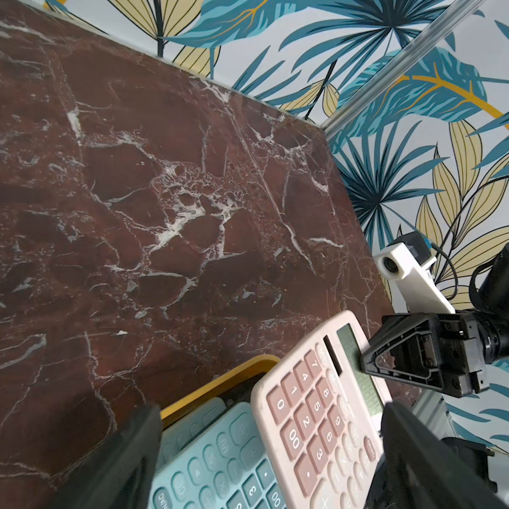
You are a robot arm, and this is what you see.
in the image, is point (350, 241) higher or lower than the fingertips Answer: higher
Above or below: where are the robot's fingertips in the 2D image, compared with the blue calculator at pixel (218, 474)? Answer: above
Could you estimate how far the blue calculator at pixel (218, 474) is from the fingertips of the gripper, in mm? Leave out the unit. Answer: 183
